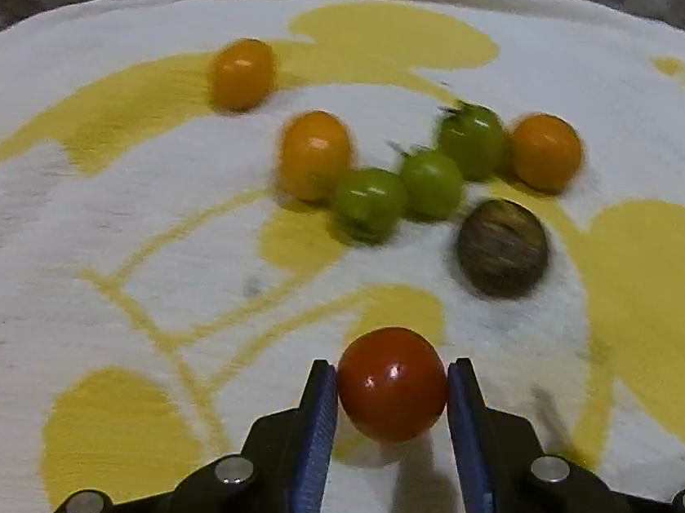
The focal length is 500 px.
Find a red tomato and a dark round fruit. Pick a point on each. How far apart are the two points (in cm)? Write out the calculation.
Red tomato: pixel (392, 381), depth ≈ 11.6 cm
Dark round fruit: pixel (502, 246), depth ≈ 18.1 cm
Offset in the image plane ≈ 5.1 cm
Depth offset = 18.1 − 11.6 = 6.5 cm
Straight-line distance = √(offset in the image plane² + depth offset²) = √(5.1² + 6.5²) = 8.3 cm
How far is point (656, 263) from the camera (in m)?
0.209
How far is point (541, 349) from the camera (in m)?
0.175
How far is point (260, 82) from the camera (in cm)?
25.1
